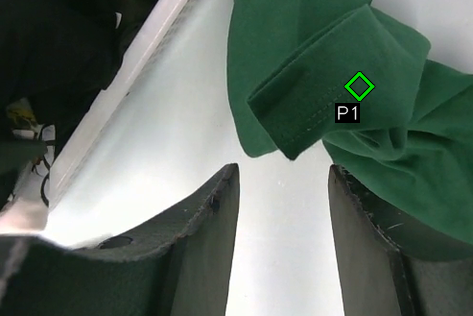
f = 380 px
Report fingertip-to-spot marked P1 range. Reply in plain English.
Around 4.4 cm to the spot marked P1.
